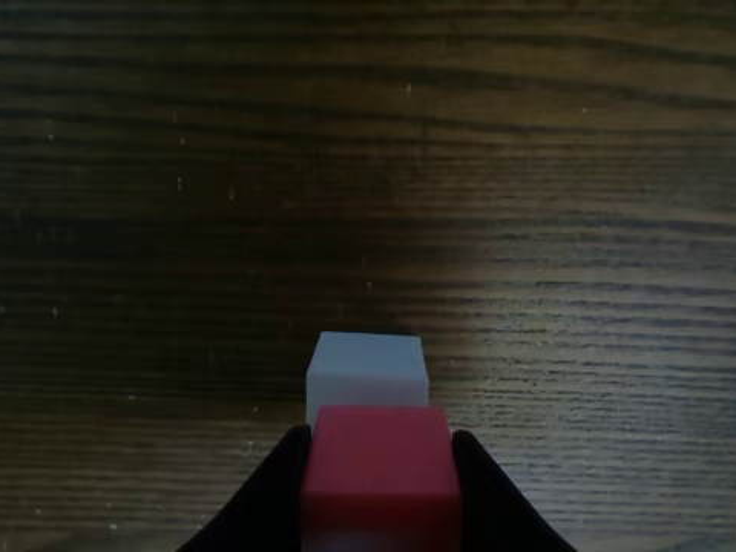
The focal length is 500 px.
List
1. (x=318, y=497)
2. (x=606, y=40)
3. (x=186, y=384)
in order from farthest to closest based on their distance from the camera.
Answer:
(x=186, y=384) → (x=606, y=40) → (x=318, y=497)

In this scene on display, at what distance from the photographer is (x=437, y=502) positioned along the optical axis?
78mm

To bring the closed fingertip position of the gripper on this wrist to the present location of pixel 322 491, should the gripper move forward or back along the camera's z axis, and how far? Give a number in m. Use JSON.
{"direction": "back", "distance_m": 0.018}

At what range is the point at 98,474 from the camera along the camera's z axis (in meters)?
0.140

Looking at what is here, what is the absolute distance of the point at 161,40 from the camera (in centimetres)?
11.6

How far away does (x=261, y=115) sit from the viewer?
11.9 centimetres

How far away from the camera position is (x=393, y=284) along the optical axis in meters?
0.127

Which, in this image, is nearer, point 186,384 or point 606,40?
point 606,40

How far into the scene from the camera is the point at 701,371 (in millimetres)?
130

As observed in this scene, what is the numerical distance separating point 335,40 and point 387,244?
49 millimetres

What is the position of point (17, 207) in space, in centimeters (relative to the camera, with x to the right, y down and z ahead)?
(-8.8, -1.7, 12.5)

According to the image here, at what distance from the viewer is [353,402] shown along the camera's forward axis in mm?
108

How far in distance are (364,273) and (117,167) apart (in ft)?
0.217

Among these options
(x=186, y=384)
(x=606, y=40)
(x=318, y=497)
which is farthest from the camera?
(x=186, y=384)

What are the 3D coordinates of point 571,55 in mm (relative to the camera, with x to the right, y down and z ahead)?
(47, -51, 115)

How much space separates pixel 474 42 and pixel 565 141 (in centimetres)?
3.2

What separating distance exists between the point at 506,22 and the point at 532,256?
0.056 m

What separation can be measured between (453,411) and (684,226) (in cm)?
7.6

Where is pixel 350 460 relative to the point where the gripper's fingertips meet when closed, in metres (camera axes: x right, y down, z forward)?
(-0.005, -0.004, -0.010)

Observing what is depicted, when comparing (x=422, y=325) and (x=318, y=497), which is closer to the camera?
(x=318, y=497)

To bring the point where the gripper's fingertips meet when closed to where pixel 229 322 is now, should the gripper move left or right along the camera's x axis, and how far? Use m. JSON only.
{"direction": "left", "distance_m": 0.038}

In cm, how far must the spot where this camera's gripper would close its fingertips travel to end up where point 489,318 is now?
5.0

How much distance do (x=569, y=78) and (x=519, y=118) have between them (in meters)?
0.015

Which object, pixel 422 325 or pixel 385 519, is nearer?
pixel 385 519

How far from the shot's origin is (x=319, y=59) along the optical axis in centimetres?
11.6

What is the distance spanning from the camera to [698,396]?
0.431 ft

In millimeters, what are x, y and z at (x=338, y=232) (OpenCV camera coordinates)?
(-7, -11, 125)
